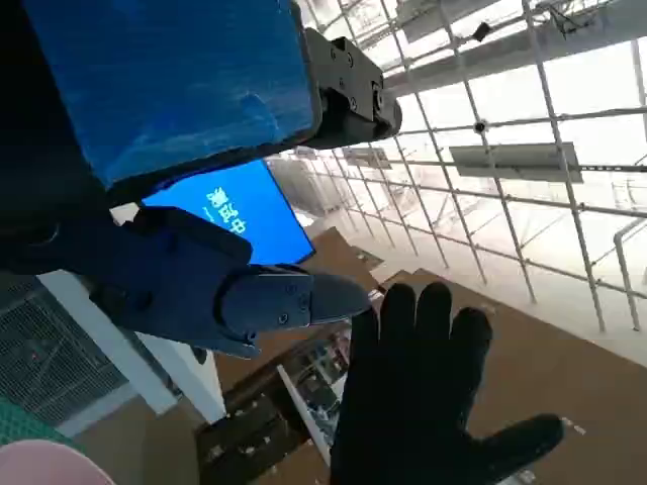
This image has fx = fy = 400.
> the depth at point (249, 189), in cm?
105.7 cm
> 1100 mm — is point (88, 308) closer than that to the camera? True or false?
true
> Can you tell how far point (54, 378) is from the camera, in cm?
102.9 cm
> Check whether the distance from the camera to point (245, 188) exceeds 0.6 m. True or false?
true
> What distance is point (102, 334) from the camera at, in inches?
30.8 in
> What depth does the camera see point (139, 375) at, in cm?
83.6 cm
